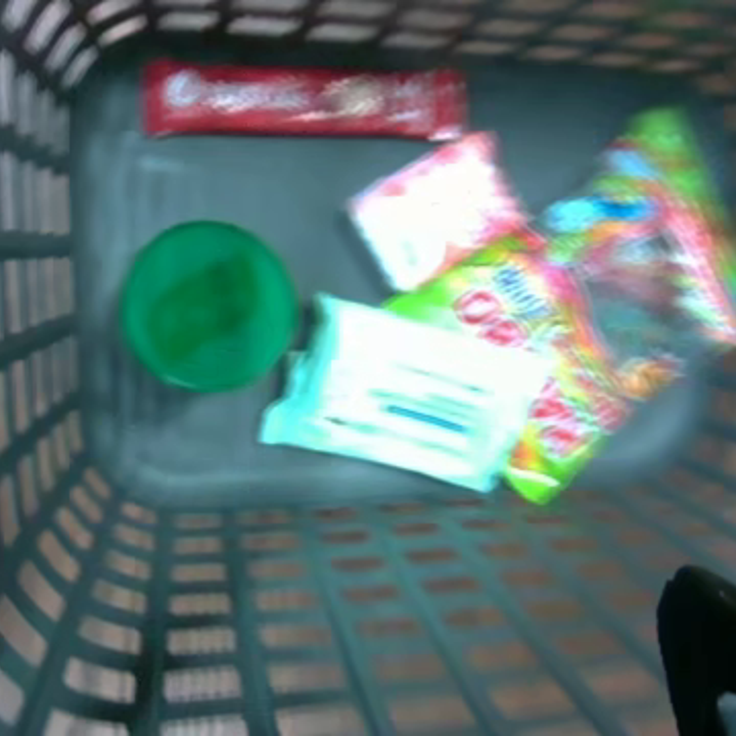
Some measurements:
[request] Figure out whether the packet at (409,397) lies left or right of the hand.
[reply] right
[request] Give me the depth of the packet at (409,397). In cm, please.
[reply] 33.7
